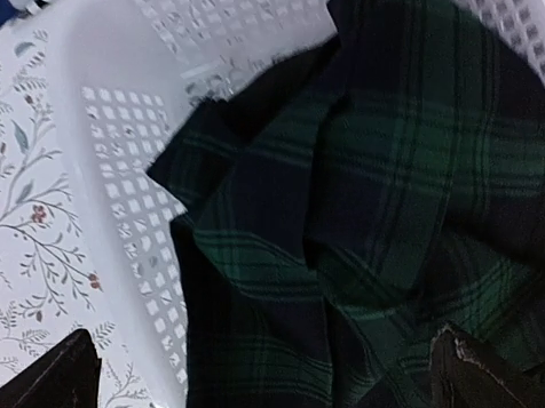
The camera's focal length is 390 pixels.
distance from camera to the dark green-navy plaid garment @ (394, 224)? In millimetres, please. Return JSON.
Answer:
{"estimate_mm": 153}
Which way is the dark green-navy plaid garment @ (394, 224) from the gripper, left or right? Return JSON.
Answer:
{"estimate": "right"}
